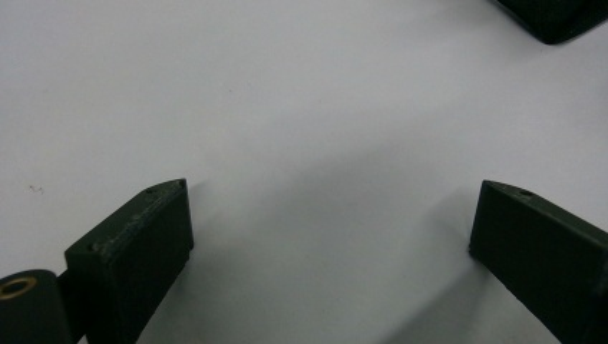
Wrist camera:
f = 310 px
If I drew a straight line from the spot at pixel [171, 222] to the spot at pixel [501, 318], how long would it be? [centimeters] 9 cm
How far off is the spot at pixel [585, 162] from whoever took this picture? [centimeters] 10 cm
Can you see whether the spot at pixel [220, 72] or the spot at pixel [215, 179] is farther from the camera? The spot at pixel [220, 72]
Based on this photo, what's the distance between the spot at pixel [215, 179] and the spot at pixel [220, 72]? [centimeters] 5 cm
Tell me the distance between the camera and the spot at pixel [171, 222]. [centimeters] 8 cm
